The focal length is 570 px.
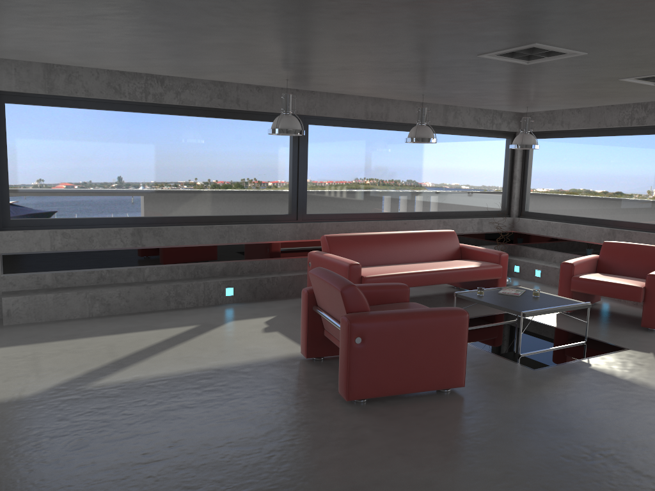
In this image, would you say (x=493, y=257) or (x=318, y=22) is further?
(x=493, y=257)

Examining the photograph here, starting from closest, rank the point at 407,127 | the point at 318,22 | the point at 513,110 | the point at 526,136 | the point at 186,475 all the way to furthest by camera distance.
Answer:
the point at 186,475, the point at 318,22, the point at 526,136, the point at 513,110, the point at 407,127

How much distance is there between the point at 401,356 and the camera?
168 inches

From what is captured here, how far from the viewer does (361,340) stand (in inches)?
164

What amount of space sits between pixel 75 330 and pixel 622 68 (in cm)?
572

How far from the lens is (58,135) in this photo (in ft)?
21.1

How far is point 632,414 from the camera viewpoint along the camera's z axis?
4.19 m

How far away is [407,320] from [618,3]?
242 centimetres

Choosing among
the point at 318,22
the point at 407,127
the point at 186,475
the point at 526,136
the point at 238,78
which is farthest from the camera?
the point at 407,127

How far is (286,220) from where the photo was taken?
7.92 metres

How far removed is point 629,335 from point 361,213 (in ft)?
12.9

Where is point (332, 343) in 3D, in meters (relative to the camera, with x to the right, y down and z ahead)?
(0.04, 0.89, 5.17)

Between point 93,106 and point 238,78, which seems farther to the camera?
point 93,106

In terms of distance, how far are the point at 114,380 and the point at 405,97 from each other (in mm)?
4691

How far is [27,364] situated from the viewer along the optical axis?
16.0 feet

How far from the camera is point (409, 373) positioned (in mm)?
4313

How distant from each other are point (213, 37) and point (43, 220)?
3601 millimetres

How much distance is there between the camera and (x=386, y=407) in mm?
4197

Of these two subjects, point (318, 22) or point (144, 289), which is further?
point (144, 289)

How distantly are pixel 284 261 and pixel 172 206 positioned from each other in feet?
5.61

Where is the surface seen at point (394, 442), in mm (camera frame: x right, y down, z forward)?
(432, 1271, 3666)

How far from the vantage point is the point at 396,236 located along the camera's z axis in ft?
25.7

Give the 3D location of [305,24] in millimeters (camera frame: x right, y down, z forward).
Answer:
(-140, -1400, 3593)
